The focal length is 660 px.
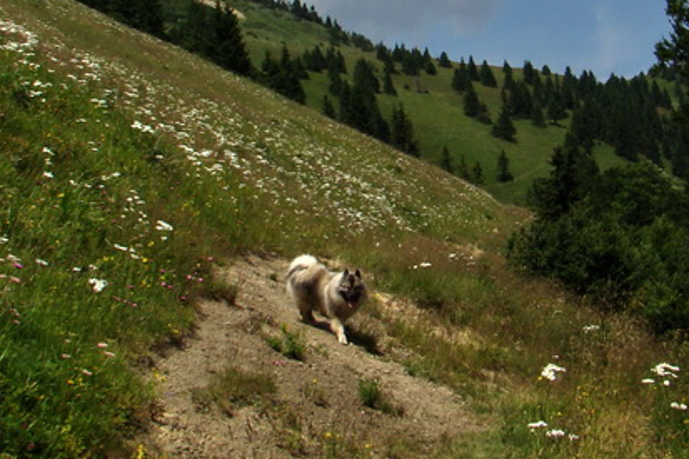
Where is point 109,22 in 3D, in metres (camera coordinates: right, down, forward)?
(-15.23, -13.97, 46.16)

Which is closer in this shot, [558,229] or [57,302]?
[57,302]

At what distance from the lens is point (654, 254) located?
650 inches

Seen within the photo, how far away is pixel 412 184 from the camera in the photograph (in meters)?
34.2

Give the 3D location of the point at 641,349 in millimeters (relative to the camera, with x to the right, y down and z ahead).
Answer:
(4604, 1861, 9856)

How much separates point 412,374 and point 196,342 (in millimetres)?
2875

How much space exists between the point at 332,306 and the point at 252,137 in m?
16.7

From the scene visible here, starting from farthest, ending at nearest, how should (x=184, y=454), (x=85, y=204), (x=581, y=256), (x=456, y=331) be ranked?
(x=581, y=256)
(x=456, y=331)
(x=85, y=204)
(x=184, y=454)

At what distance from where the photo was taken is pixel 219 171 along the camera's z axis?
15110 millimetres

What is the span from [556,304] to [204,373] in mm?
8684

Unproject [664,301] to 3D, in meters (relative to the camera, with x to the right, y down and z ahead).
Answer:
(6.27, 1.42, 12.29)

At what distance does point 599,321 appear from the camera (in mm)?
11967

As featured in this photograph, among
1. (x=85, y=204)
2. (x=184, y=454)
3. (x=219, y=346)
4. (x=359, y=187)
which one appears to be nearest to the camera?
(x=184, y=454)

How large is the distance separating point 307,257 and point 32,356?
4939 millimetres

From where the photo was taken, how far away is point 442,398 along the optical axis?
27.0ft

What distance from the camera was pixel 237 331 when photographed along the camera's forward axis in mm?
8173

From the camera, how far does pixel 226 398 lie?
643 cm

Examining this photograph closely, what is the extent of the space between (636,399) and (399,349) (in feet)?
11.1

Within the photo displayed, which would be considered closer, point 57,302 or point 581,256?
point 57,302

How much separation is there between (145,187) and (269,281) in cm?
248

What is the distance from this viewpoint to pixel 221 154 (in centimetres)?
1831

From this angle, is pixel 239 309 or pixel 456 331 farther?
pixel 456 331

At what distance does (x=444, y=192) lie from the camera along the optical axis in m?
36.6
